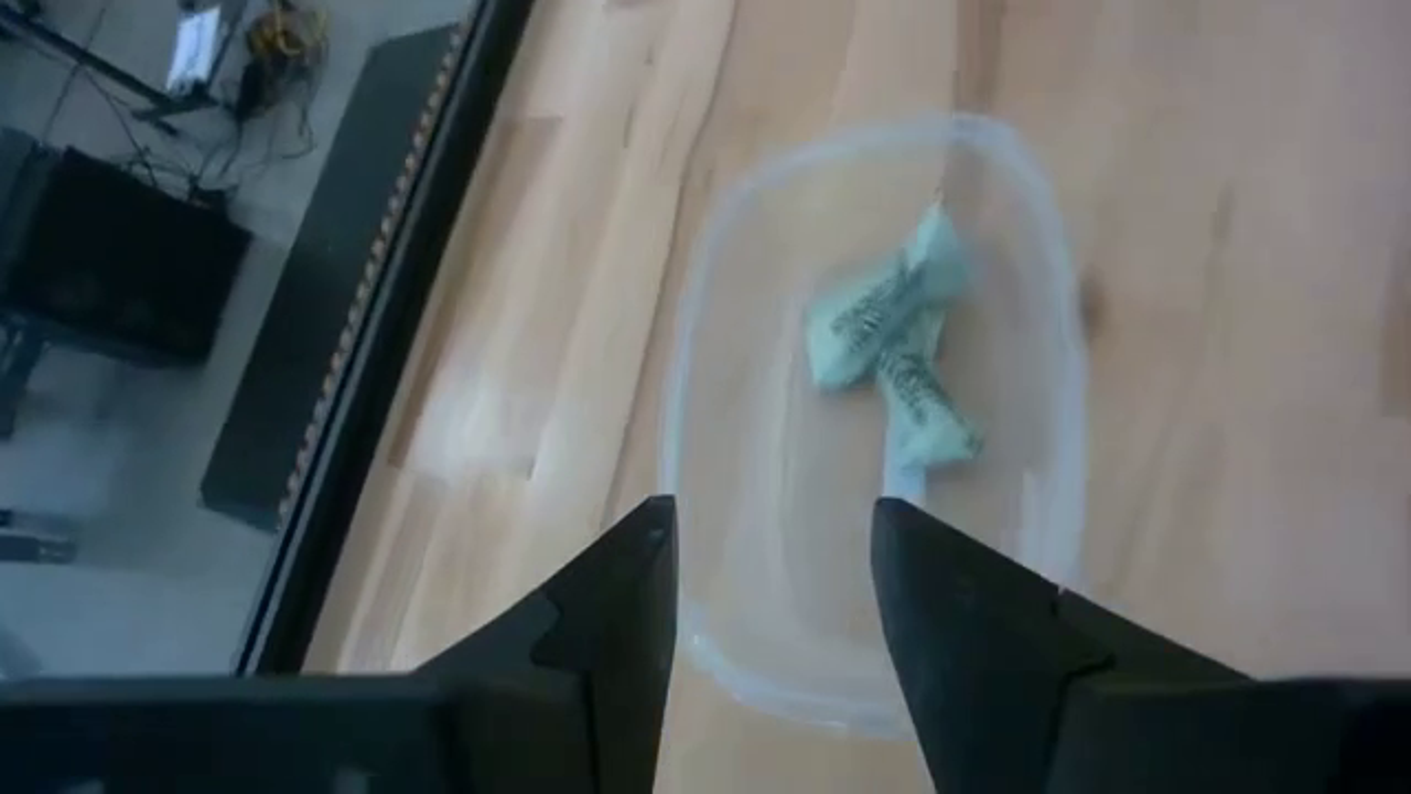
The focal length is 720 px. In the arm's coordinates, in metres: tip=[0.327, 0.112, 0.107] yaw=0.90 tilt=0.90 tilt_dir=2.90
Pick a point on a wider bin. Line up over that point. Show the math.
Wider bin: pixel (728, 400)
Going straight down, the gripper lands at: (924, 617)
Offset right in the picture ≈ -0.054 m
Offset up in the picture ≈ 0.073 m
Picture right, in the arm's axes = (cos(yaw), sin(yaw)) = (cos(0.90), sin(0.90)) = (0.622, 0.783)
Picture up, in the arm's axes = (-sin(yaw), cos(yaw)) = (-0.783, 0.622)
Move = offset right * picture right + offset up * picture up = -0.054 * (0.622, 0.783) + 0.073 * (-0.783, 0.622) = (-0.091, 0.003) m
Target = tip + move = (0.327, 0.112) + (-0.091, 0.003) = (0.236, 0.115) m
Length of the move = sqrt((-0.091)^2 + 0.003^2) = 0.091 m
Lined up to begin with (within 0.02 m)? 0.091 >= 0.02, so no
